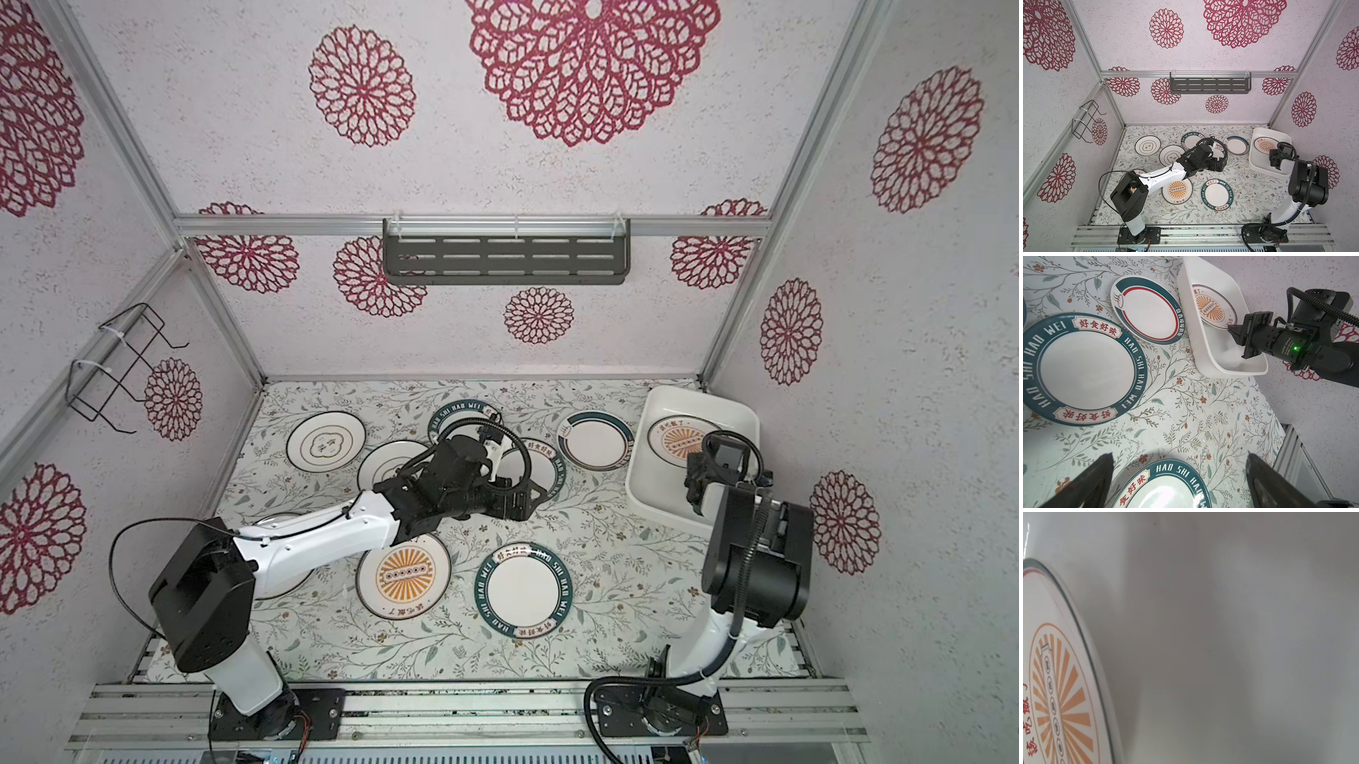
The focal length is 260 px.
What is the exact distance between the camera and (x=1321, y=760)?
0.101 m

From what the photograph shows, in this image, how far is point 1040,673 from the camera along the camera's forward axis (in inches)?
6.06

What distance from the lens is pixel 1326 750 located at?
10.0 centimetres

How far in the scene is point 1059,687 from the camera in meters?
0.143

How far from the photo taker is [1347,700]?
0.093 metres

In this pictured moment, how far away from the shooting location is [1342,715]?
0.095m
